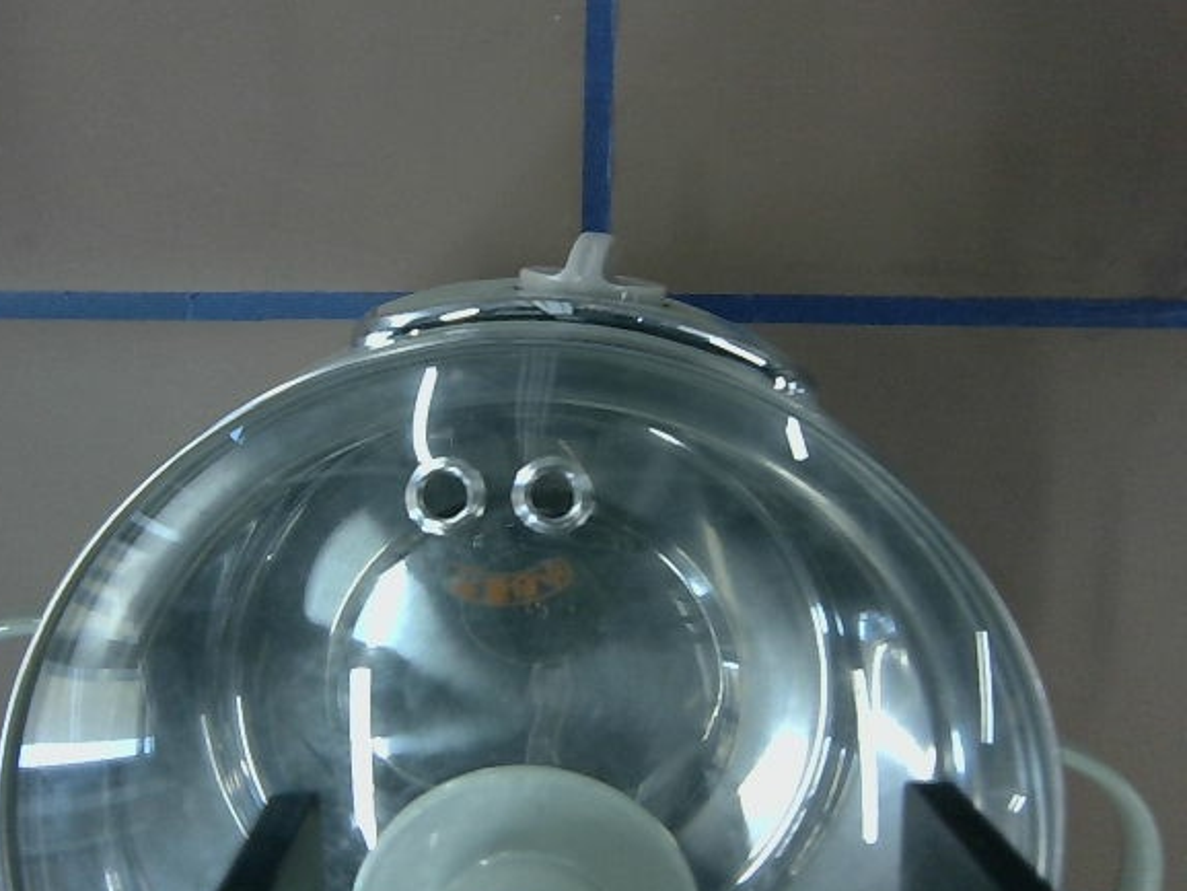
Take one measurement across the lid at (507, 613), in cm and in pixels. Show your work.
Actual size ~ 21.7 cm
Edges: (49, 616), (1005, 611)
Size in the image = sqrt((1005 - 49)**2 + (616 - 611)**2) = 956 px
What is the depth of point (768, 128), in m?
0.328
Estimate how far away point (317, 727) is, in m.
0.255
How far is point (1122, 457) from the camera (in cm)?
34.2
